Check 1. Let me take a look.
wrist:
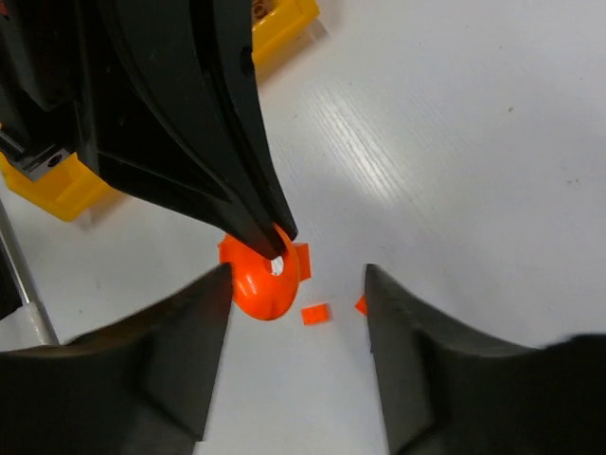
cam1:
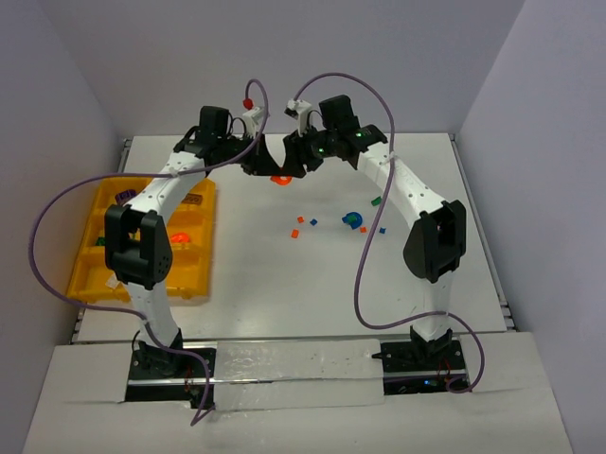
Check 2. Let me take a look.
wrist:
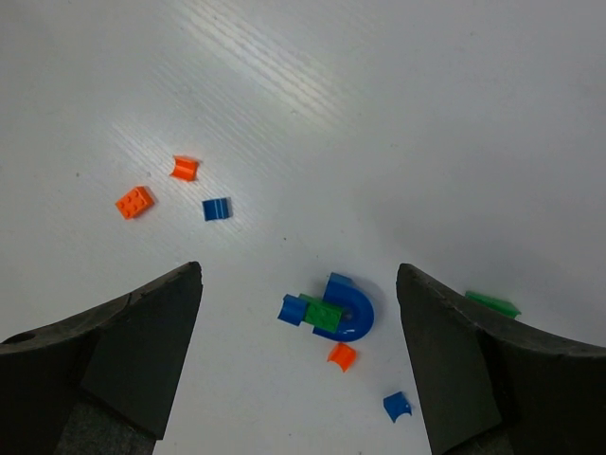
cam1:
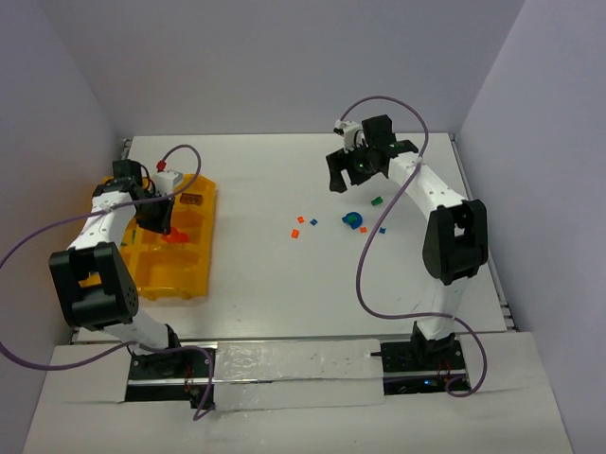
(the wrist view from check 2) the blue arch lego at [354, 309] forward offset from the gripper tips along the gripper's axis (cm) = 4.3
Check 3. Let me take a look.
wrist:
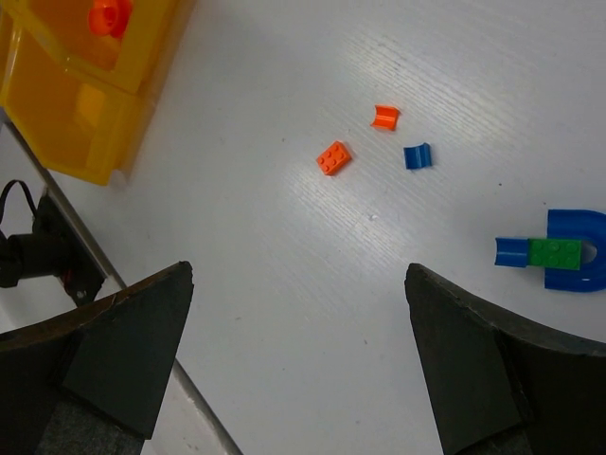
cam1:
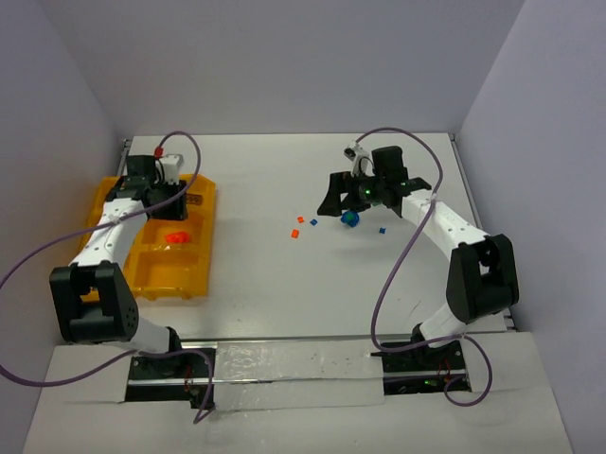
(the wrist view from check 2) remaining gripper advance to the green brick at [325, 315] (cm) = 3.3
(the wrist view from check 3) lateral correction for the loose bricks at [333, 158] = right
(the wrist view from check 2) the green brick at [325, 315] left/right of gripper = right
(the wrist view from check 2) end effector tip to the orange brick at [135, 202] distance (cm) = 19.3
